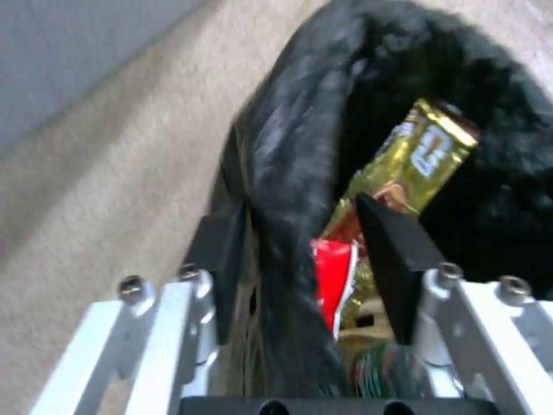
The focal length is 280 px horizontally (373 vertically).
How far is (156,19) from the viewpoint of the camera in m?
0.429

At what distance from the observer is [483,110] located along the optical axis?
0.211 metres

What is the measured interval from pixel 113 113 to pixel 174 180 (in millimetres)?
115

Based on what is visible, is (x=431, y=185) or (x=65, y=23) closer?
(x=431, y=185)

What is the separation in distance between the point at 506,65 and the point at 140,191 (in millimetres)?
393

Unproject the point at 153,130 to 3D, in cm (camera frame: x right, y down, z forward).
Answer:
(-18.1, -8.6, 40.9)

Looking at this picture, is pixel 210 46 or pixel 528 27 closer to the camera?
pixel 210 46

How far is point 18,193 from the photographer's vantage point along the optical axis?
1.108 feet

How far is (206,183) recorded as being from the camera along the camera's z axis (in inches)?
15.94

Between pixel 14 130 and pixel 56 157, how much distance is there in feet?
0.145

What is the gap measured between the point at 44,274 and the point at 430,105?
0.420 metres

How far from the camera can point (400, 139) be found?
23.6cm

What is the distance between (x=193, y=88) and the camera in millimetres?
447

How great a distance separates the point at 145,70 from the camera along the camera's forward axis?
17.09 inches

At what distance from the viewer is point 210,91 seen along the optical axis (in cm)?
45.5

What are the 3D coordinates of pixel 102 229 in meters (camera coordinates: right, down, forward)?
(-0.221, 0.018, 0.352)

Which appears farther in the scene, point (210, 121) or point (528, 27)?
point (528, 27)

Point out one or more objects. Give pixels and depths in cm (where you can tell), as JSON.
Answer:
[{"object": "gold wrapper", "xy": [415, 162], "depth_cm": 23.2}, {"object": "black bag", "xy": [299, 173]}, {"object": "red snack packet", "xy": [334, 282]}]
